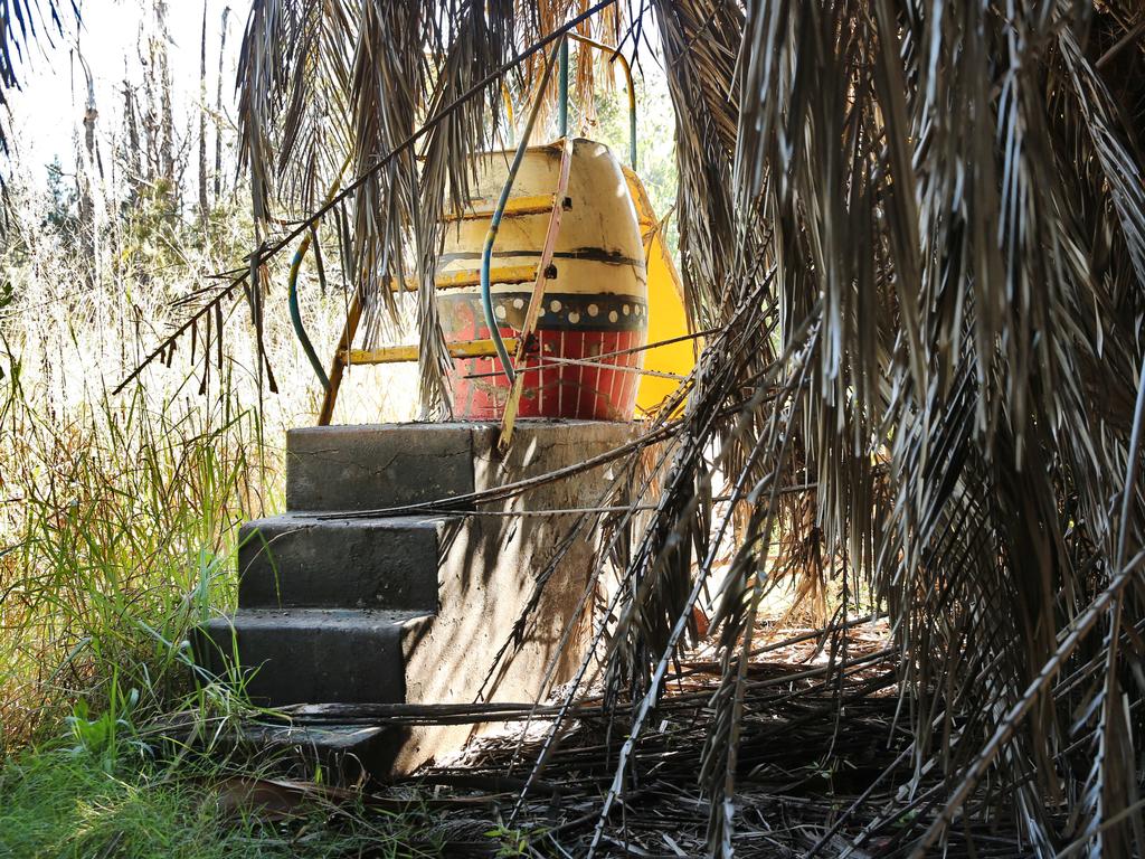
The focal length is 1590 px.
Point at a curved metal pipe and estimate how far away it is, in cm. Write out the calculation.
Pixel: (498, 218)
Endpoints: (505, 376), (564, 39)
Span in the image = sqrt((564 - 505)**2 + (376 - 39)**2) = 342 px
Actual span ~ 80.0 cm
Distance from the camera = focal length * actual span / span in the image = 1590 * 80.0 / 342 = 371.9 cm
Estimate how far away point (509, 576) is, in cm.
386.2
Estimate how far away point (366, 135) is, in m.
3.286
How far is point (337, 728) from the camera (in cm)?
334.2
